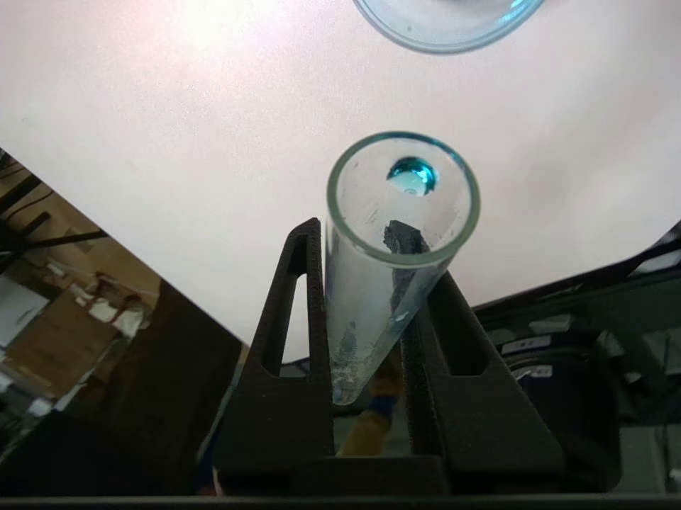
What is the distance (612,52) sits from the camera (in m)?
0.218

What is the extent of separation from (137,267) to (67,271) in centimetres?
58.5

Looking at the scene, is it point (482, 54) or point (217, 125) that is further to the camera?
point (217, 125)

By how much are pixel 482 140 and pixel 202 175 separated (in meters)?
0.216

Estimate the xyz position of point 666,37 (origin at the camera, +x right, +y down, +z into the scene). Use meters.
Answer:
(0.145, -0.097, 0.208)

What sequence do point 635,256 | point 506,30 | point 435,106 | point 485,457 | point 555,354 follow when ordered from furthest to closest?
point 555,354 → point 635,256 → point 435,106 → point 506,30 → point 485,457

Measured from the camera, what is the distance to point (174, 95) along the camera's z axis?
319 millimetres

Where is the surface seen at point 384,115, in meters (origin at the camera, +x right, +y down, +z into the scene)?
(0.027, -0.085, 0.278)

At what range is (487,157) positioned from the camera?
0.902ft

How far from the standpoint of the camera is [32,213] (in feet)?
6.627

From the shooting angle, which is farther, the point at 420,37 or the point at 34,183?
the point at 34,183

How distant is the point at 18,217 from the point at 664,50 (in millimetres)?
2488

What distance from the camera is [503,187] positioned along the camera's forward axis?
11.21 inches

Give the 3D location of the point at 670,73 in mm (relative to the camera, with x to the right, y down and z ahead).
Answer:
(152, -84, 217)

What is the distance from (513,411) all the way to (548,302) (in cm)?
29.0

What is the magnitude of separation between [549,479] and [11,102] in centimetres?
47.3

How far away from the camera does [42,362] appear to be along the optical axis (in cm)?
210.2

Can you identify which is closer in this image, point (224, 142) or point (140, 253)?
point (224, 142)

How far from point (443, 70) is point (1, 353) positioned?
2772 mm

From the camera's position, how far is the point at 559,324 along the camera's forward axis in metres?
0.351

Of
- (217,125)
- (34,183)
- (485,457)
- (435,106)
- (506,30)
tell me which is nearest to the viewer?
(485,457)

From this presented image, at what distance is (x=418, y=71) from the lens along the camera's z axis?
253 millimetres

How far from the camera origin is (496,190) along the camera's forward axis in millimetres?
289
